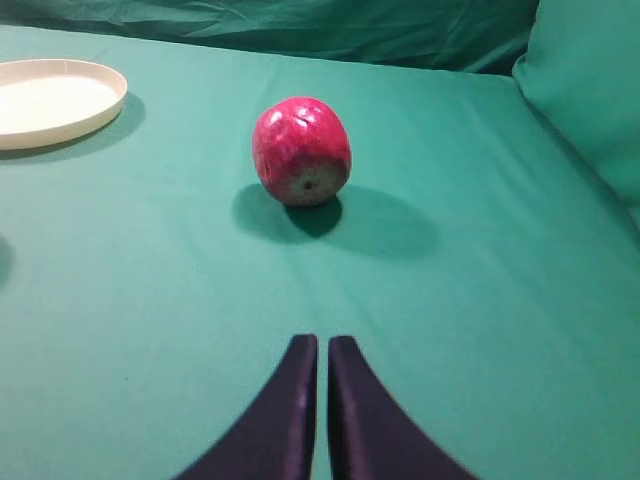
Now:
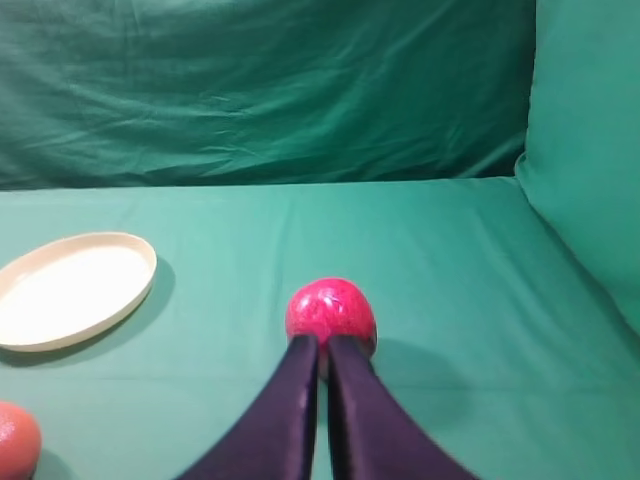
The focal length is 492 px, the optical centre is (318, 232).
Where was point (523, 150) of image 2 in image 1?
[524, 51]
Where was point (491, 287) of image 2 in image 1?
[477, 156]
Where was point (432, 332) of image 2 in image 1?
[413, 183]
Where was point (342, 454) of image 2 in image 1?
on the gripper
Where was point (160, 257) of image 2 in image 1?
[132, 92]
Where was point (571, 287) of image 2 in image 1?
[557, 165]
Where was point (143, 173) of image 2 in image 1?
[121, 24]
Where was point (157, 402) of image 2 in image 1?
[116, 204]
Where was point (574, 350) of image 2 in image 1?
[554, 211]
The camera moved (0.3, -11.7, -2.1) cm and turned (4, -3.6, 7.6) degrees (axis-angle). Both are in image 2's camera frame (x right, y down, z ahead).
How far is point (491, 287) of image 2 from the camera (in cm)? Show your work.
Match in image 1: (477, 156)
Lens distortion: small
Without the rotation = (477, 156) rotated by (-4, 3.6, -7.6) degrees = (501, 167)
Shift in y = 167 - 287 = -120 px
Pixels from centre = 167 - 232 = -65 px
Depth = (focal length × move down - pixels from centre × move ahead) / shift = (492 × (-11.7) - (-65) × (-2.1)) / (-120) = (-5756.4 - 136.5) / (-120) = -5892.9 / (-120) = 49.1 cm
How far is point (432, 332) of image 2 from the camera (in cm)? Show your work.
Match in image 1: (413, 183)
Lens distortion: small
Without the rotation = (413, 183) rotated by (-4, 3.6, -7.6) degrees = (440, 203)
Shift in y = 203 - 332 = -129 px
Pixels from centre = 203 - 232 = -29 px
Depth = (focal length × move down - pixels from centre × move ahead) / shift = (492 × (-11.7) - (-29) × (-2.1)) / (-129) = (-5756.4 - 60.9) / (-129) = -5817.3 / (-129) = 45.1 cm
